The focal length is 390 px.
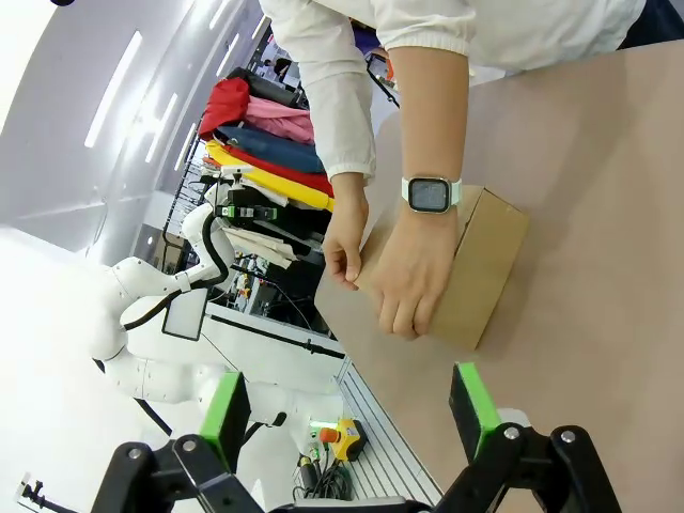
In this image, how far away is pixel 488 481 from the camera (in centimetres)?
7.6

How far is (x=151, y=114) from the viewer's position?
4.14 meters

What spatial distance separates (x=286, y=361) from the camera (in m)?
2.01

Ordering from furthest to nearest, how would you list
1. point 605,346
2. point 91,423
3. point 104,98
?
point 104,98, point 91,423, point 605,346

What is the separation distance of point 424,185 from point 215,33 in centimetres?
628.5

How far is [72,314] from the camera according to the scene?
1.71 m

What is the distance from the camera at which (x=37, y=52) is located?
1.51 metres

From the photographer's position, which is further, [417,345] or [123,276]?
[123,276]

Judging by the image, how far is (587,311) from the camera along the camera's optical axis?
0.33m

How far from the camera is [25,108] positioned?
5.403 ft

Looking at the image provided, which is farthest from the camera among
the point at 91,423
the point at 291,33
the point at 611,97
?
the point at 91,423

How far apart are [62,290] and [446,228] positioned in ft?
6.76

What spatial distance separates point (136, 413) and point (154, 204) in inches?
206.49

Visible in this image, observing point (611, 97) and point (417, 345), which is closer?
point (611, 97)

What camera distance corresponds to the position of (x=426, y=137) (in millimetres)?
380

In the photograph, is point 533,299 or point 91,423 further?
point 91,423

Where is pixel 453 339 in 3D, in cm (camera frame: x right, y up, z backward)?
(13.4, -8.9, -44.6)

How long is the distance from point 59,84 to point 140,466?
2.91m

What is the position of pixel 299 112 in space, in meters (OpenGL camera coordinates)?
(-0.234, 0.845, -2.033)

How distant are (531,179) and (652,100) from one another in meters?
0.20

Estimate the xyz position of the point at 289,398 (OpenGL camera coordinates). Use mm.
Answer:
(-138, -347, -965)

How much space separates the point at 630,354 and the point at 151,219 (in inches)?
273.42

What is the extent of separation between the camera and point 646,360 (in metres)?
0.25
